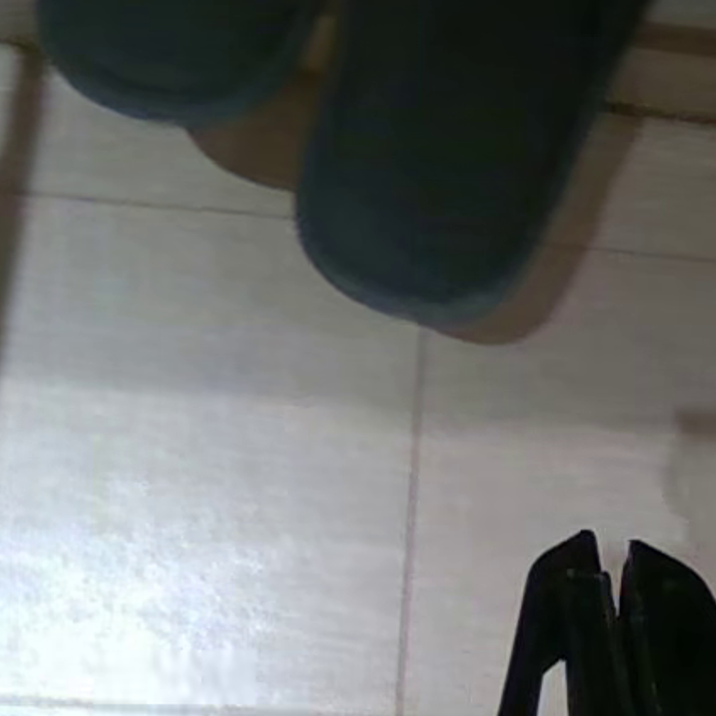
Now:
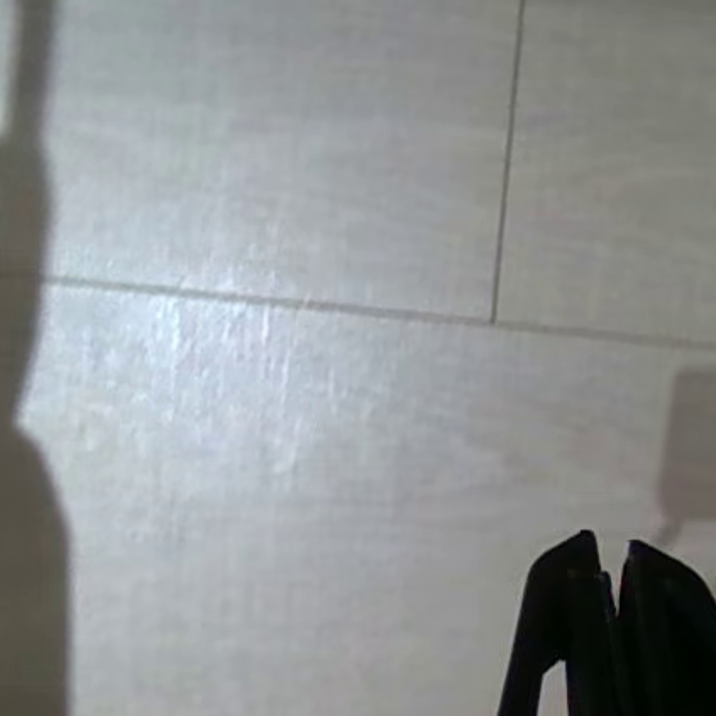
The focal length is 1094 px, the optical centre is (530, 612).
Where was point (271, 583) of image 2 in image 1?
out of view
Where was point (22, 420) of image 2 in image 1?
out of view
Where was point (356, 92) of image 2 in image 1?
[265, 519]
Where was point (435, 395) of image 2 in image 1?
out of view
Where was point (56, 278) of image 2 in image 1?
out of view
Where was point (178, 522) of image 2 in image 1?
out of view
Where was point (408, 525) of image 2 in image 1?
out of view
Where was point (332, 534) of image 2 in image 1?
out of view
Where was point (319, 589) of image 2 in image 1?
out of view
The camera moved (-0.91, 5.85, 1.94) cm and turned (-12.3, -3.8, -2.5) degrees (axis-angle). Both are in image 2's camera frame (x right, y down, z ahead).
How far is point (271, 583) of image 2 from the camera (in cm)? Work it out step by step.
In image 1: out of view, so can't triangulate
Depth by eye ≈ 44.8 cm
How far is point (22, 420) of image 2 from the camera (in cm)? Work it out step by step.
In image 1: out of view, so can't triangulate
Depth by eye ≈ 42.9 cm
